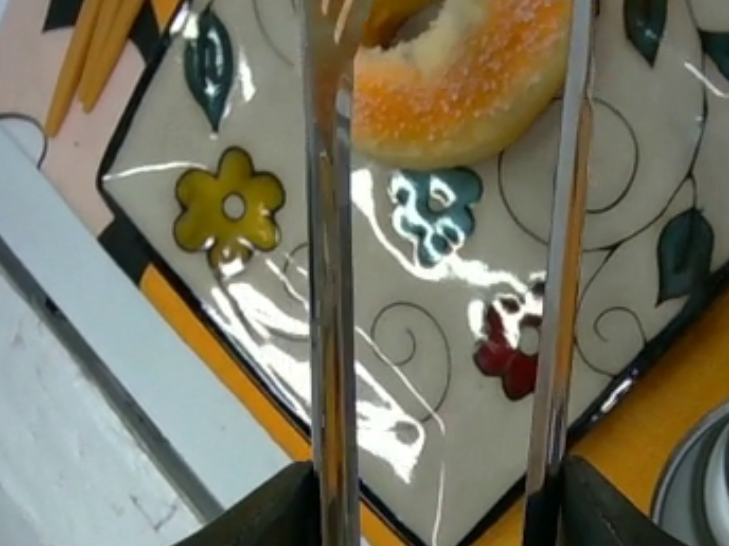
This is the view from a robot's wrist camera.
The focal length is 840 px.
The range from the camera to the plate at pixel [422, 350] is 29.0 cm.
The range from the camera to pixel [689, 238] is 23.8 cm.
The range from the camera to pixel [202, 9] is 32.5 cm.
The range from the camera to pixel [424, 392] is 29.0 cm.
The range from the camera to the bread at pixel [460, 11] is 24.3 cm.
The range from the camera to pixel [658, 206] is 24.6 cm.
